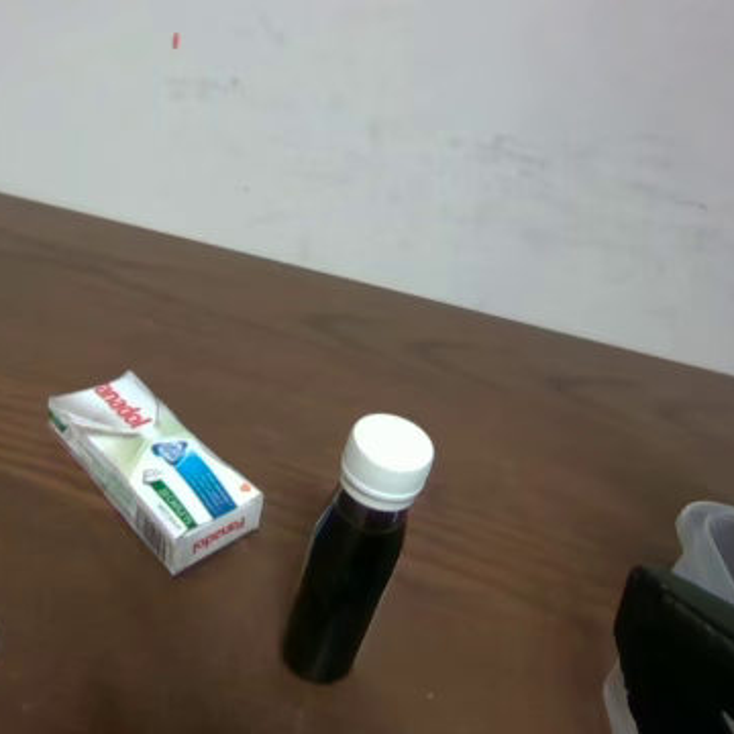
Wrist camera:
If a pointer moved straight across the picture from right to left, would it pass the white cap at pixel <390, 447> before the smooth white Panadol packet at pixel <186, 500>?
Yes.

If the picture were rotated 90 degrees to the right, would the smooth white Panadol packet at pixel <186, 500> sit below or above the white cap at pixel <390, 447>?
Above.

